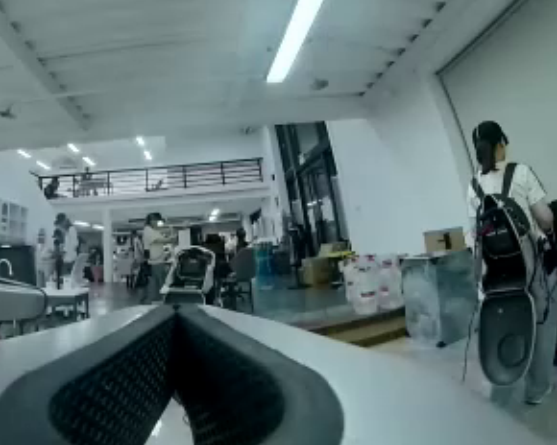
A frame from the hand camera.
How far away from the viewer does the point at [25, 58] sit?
151.6 cm
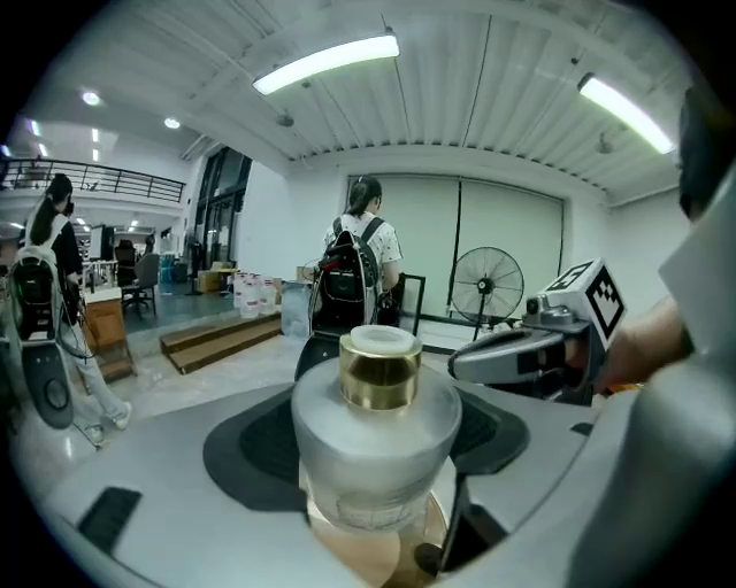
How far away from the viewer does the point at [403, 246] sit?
248.8 cm
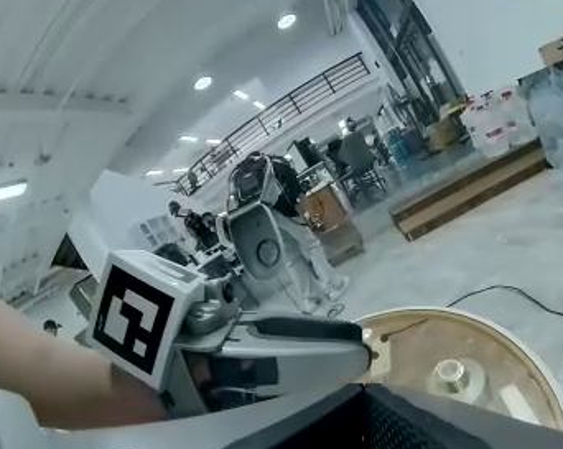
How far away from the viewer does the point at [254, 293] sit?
311.6 cm
